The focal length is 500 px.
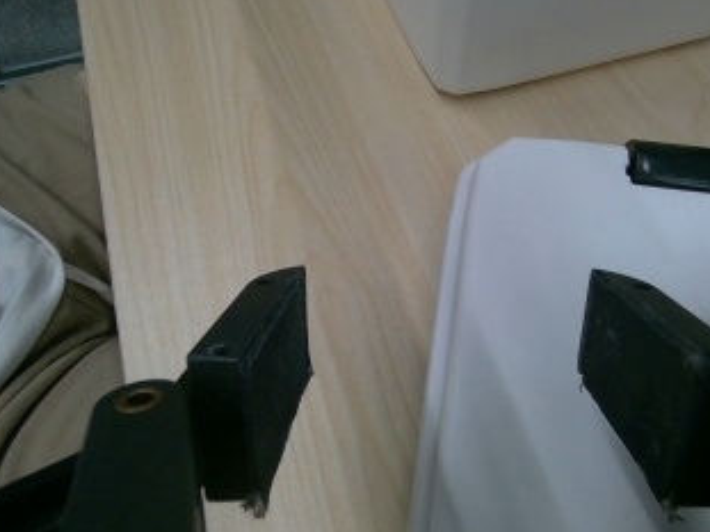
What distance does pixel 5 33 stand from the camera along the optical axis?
4.055ft

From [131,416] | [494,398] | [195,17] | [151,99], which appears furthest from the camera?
[195,17]

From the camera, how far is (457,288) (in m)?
0.151

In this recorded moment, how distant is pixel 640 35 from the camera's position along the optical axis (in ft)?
0.675

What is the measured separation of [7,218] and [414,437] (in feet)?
0.886

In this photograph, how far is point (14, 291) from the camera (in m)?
0.278

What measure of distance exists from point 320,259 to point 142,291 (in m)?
0.067

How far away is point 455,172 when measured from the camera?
200 mm

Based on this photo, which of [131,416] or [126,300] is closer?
[131,416]

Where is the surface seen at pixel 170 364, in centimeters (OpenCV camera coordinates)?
(-6.3, 3.4, 17.7)

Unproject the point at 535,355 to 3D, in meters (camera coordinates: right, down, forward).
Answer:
(0.052, 0.025, 0.138)

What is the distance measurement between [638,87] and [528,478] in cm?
18.1

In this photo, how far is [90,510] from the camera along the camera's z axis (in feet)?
0.171

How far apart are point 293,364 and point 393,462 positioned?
0.257 feet

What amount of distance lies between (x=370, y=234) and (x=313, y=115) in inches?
2.61

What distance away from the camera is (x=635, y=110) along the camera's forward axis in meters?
0.206

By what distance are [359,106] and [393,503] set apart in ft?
0.525

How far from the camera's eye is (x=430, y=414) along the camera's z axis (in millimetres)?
154

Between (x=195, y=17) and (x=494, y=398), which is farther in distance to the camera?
(x=195, y=17)

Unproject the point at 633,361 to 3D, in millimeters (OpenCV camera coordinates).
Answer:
(46, 16, 78)

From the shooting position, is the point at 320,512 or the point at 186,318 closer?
the point at 320,512

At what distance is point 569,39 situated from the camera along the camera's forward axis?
197 mm

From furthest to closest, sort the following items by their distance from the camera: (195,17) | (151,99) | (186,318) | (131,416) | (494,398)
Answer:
(195,17), (151,99), (186,318), (494,398), (131,416)
